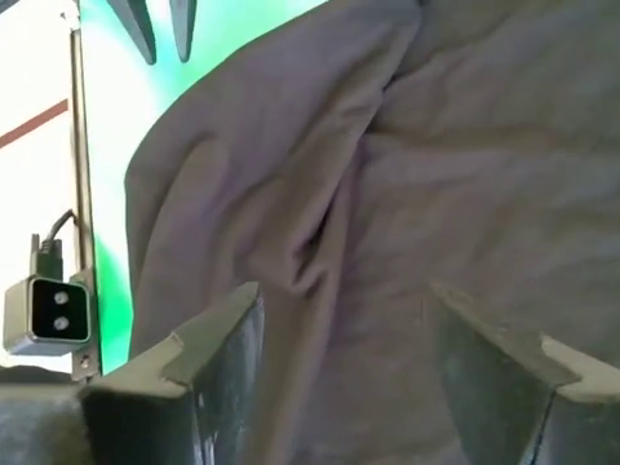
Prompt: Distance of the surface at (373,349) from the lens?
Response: 22.8 centimeters

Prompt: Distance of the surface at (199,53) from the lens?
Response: 35.0 centimeters

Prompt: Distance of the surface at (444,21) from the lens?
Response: 27.1 centimeters

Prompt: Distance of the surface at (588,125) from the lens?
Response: 22.2 centimeters

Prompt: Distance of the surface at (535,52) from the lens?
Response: 24.4 centimeters

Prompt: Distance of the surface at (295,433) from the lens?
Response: 22.7 centimeters

